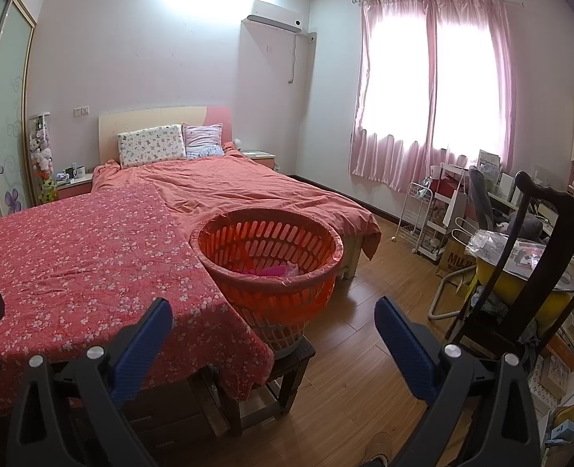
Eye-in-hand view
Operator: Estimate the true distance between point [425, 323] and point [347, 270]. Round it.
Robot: about 2 ft
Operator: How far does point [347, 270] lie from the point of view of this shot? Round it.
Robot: about 5 ft
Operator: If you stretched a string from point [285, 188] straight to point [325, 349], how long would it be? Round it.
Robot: about 3 ft
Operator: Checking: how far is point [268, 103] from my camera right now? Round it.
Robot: about 9 ft
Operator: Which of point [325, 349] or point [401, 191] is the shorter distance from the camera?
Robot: point [325, 349]
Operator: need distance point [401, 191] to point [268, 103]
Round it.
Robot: about 6 ft
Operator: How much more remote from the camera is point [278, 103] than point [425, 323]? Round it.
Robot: about 6 ft
